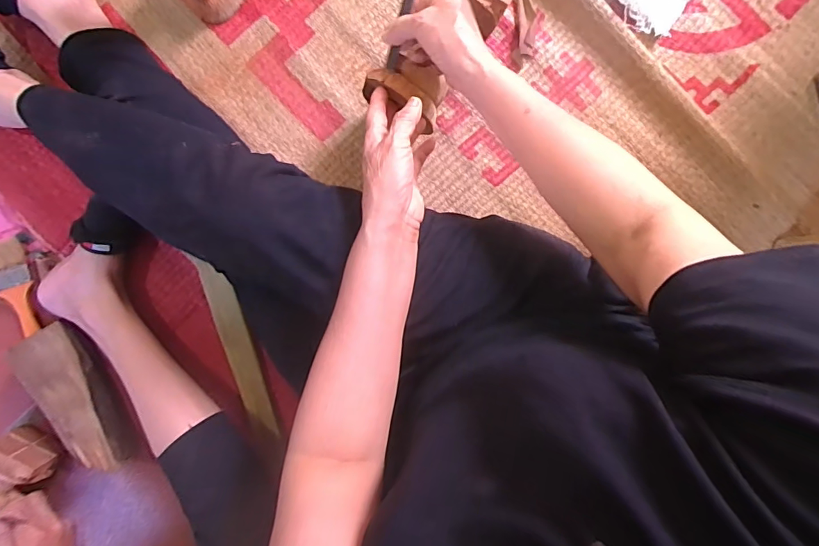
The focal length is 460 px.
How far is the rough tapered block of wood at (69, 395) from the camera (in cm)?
56.2
